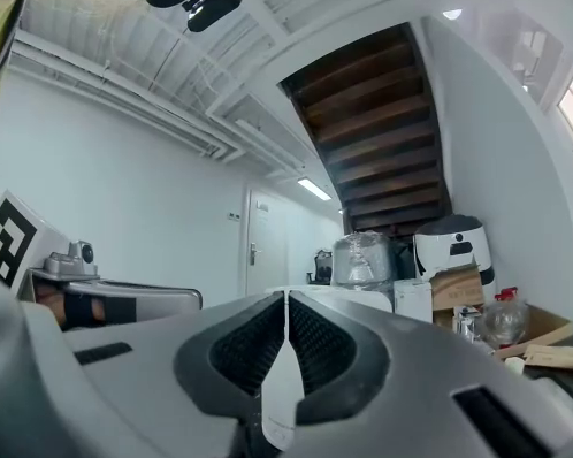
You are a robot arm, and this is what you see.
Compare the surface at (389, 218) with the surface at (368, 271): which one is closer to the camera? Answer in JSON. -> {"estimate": "surface at (368, 271)"}
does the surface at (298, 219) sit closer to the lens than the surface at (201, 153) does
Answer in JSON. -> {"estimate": false}
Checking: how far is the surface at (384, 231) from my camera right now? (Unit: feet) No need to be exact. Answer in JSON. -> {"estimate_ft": 8}
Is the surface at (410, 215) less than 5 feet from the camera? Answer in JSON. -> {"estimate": false}
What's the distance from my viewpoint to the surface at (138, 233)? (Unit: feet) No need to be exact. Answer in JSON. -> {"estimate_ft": 5}
